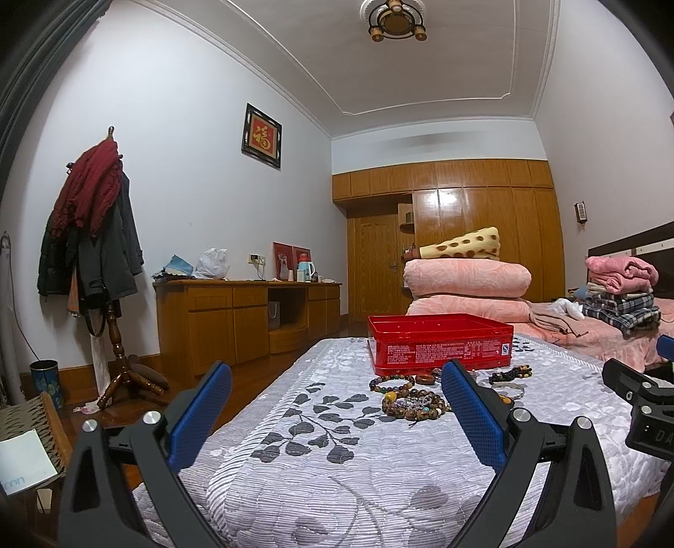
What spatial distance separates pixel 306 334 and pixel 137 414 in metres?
1.75

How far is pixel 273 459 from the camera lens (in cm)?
16.7

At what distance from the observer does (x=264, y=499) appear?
12.2cm

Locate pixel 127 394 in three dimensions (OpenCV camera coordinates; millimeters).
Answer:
(-1220, 625, 1043)

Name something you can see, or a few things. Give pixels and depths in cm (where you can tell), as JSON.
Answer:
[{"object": "wooden desk", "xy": [243, 321], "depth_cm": 180.7}, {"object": "coat rack", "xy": [116, 344]}, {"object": "red tin box", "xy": [437, 344], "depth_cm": 37.0}]

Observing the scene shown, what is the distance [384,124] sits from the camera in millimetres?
3681

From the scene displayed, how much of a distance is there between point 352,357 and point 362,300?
12.834 feet

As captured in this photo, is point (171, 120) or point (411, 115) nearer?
point (171, 120)

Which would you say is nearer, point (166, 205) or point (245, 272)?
point (166, 205)

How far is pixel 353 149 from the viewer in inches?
156.22

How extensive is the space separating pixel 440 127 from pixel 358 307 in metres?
3.36

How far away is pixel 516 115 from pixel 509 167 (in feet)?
3.62

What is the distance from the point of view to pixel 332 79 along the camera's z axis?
258.7cm

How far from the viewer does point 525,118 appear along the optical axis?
8.888 ft

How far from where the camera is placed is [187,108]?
62.49 inches

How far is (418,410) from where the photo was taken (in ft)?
0.79

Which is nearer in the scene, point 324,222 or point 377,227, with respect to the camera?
point 324,222

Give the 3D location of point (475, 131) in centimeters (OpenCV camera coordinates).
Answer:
(219.5, -247.7, 313.1)
